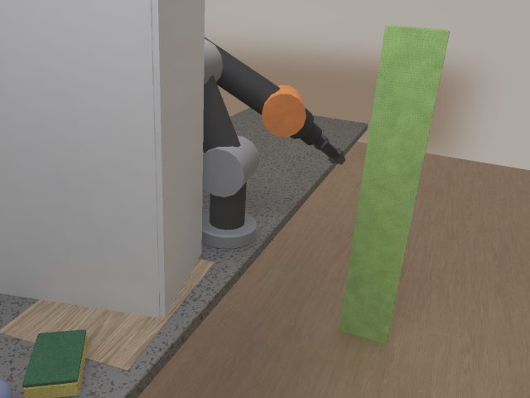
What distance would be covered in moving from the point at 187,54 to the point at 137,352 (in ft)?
1.571

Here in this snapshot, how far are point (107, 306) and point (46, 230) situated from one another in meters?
0.164

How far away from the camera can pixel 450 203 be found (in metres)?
3.765

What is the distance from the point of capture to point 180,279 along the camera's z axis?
2.972ft

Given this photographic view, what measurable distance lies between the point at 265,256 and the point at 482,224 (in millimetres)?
1667

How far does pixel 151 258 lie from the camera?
789 millimetres

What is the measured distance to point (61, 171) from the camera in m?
0.753

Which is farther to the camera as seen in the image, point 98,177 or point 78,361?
point 98,177

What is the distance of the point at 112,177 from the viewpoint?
0.743m

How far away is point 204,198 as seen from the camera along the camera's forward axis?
1314mm

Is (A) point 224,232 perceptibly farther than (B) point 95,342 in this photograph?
Yes

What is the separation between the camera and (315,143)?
1.228 metres

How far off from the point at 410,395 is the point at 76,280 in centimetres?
154.5

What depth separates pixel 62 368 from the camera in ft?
2.204

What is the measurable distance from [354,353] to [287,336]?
30.1 cm

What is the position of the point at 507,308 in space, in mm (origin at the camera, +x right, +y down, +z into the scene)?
(1255, 564, 2511)

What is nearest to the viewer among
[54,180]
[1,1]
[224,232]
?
[1,1]

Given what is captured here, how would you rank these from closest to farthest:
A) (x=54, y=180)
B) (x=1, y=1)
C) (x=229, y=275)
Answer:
1. (x=1, y=1)
2. (x=54, y=180)
3. (x=229, y=275)

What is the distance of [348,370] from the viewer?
2.022 metres

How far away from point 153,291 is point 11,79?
39.2cm

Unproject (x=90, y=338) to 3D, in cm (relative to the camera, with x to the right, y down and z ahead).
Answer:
(-27.9, 22.3, 77.5)

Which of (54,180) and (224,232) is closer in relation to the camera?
(54,180)

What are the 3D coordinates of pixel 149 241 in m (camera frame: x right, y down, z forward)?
(-0.185, 0.068, 0.777)
